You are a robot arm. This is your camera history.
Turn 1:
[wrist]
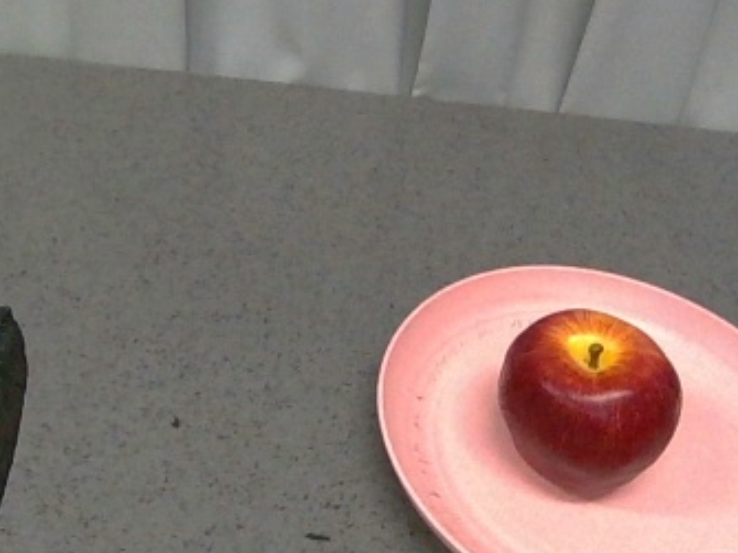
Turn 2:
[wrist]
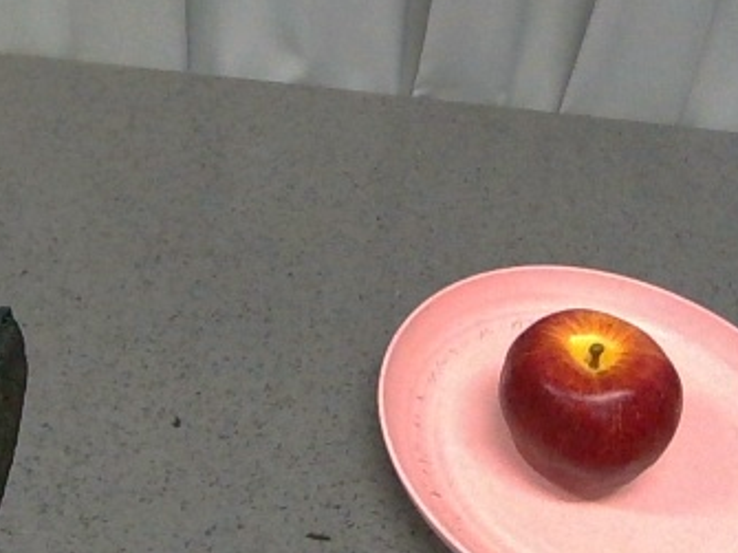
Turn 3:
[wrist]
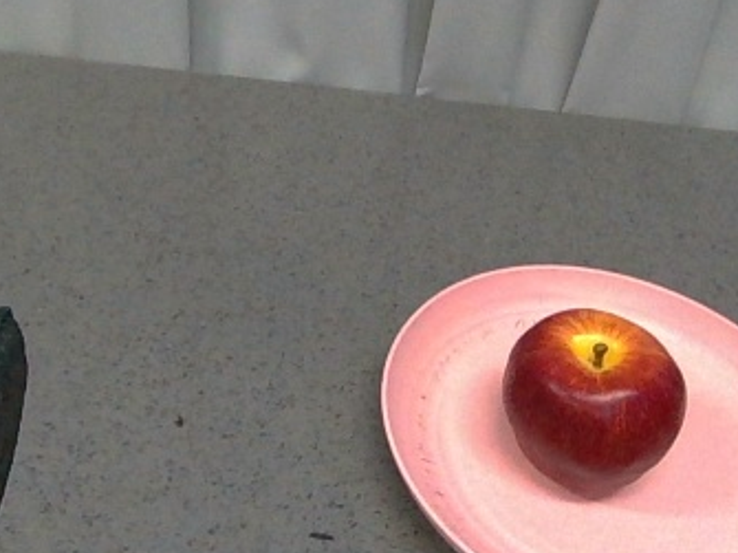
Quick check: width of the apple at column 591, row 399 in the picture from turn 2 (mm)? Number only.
80
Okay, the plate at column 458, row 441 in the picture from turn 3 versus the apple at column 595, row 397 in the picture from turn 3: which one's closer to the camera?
apple
